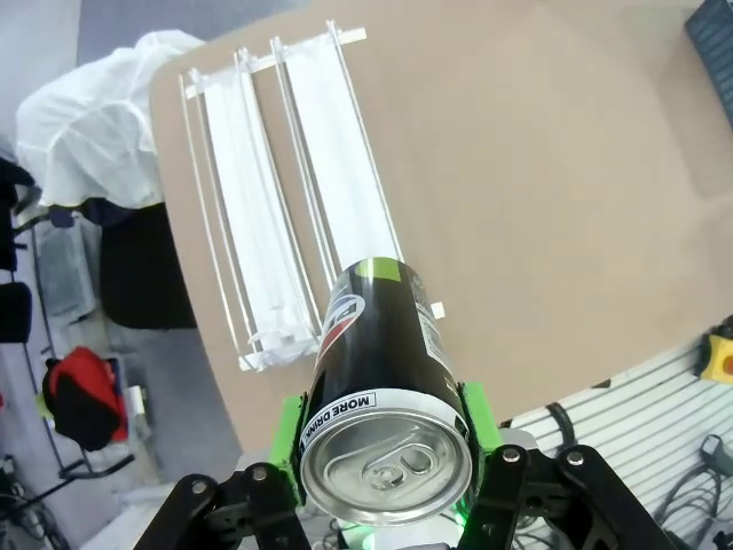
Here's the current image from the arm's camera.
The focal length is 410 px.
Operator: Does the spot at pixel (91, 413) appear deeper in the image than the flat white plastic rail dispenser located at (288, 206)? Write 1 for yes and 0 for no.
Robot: 1
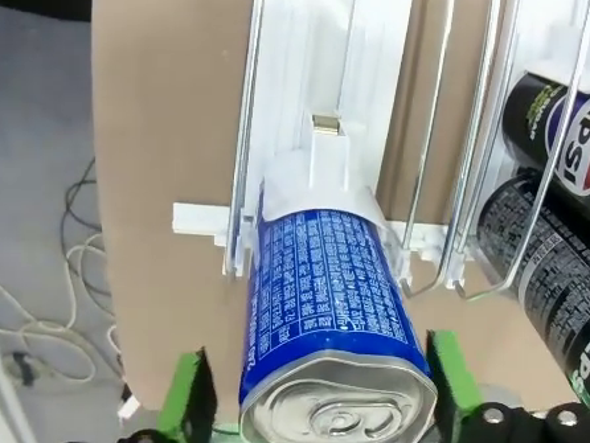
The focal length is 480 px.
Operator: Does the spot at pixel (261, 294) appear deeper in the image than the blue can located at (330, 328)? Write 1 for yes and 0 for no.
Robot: 1
